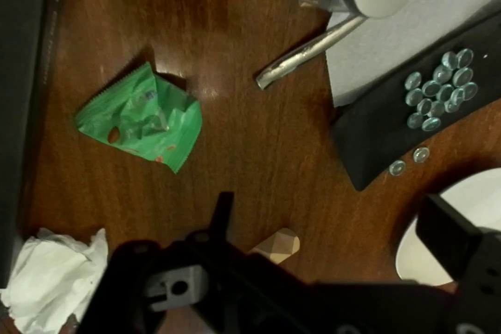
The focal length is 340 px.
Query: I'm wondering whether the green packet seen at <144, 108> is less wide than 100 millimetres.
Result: yes
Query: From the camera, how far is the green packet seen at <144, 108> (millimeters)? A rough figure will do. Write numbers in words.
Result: two hundred sixty-three millimetres
